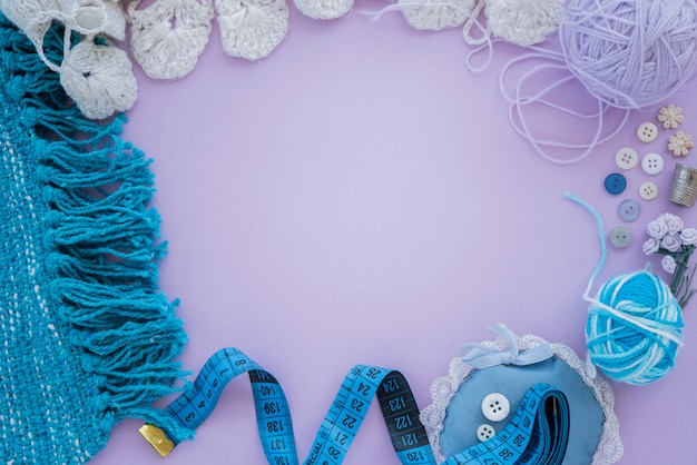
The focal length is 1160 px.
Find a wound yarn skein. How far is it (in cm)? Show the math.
Location: (631, 322)
Endpoints: (573, 195), (651, 382)
Span in the image = √((651 - 573)² + (382 - 195)²) = 203 px
Physical span ≈ 11.2 cm
Distance from the camera = focal length · physical span / span in the image = 1160 · 11.2 / 203 = 64.0 cm
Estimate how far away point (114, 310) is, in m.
0.686
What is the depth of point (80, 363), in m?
0.684
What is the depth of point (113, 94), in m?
0.693
